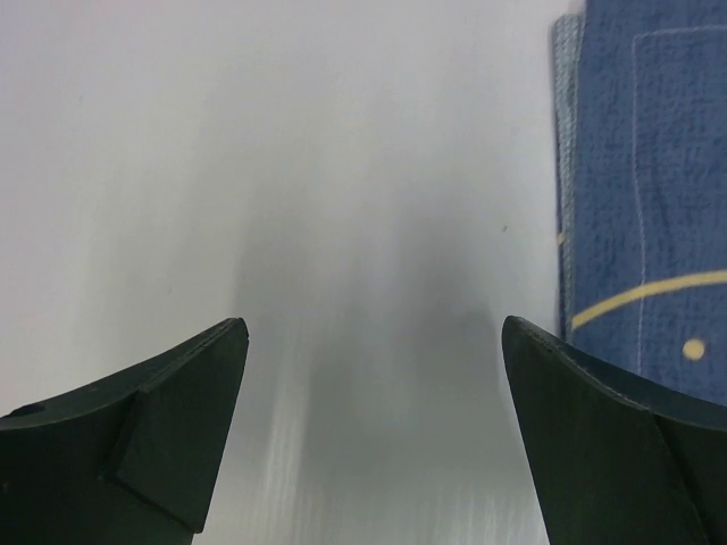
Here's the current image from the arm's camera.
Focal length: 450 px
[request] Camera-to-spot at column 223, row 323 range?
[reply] Roughly 14 centimeters.
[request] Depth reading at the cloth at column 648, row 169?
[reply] Roughly 16 centimeters.
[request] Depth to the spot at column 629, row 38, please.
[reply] Roughly 17 centimeters.
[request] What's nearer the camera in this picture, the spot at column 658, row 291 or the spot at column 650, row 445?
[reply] The spot at column 650, row 445.
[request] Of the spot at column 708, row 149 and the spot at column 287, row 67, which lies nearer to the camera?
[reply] The spot at column 708, row 149.
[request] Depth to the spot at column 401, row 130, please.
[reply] Roughly 18 centimeters.
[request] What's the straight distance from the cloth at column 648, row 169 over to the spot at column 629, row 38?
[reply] Roughly 5 centimeters.
